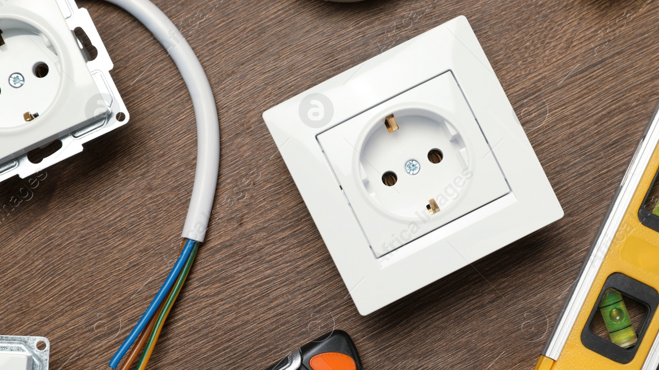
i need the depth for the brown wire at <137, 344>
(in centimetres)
26.2 cm
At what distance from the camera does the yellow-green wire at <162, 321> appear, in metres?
0.262 m
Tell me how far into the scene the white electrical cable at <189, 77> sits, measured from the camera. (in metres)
0.262 m
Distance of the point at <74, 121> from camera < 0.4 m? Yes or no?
Yes
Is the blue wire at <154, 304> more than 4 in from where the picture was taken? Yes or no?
Yes
